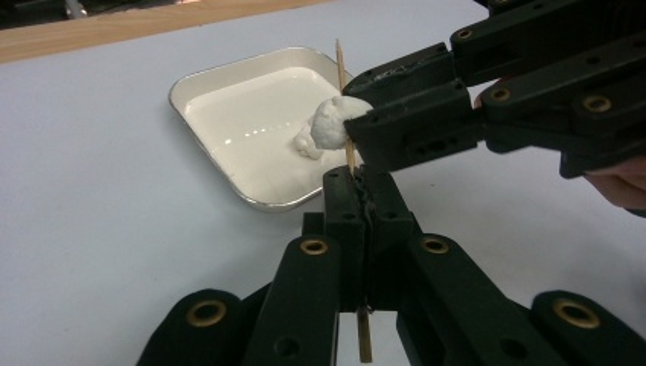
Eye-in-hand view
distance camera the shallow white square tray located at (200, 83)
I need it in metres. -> 0.276 metres
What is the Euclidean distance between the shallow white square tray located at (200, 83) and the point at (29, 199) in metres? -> 0.142 metres
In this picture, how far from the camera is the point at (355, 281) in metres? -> 0.074 metres
